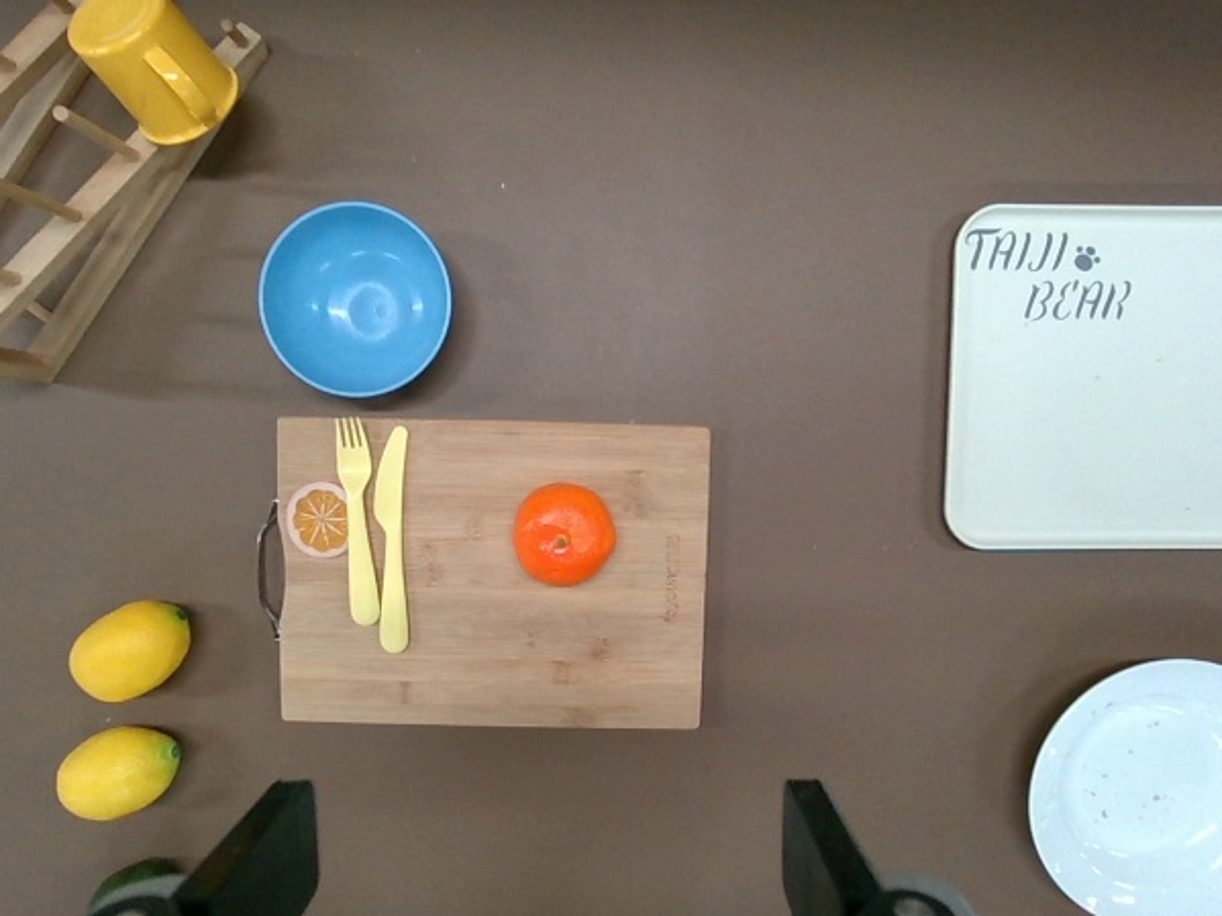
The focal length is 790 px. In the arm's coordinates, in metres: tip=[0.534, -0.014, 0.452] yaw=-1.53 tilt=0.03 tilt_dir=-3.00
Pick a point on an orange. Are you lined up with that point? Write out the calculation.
Orange: at (566, 535)
Spot straight below the gripper: (586, 520)
Gap right in the image ≈ -0.013 m
Gap up in the image ≈ -0.009 m
Image right, in the arm's axes = (cos(yaw), sin(yaw)) = (cos(-1.53), sin(-1.53)) = (0.041, -0.999)
Image up, in the arm's axes = (-sin(yaw), cos(yaw)) = (0.999, 0.041)
Move = gap right × image right + gap up × image up = -0.013 × (0.041, -0.999) + (-0.009) × (0.999, 0.041) = (-0.010, 0.013) m
Goal = tip + move = (0.534, -0.014) + (-0.010, 0.013) = (0.524, -0.001) m
Distance to move = √((-0.010)² + 0.013²) = 0.016 m
Lined up (within 0.02 m)? 0.016 < 0.02, so yes
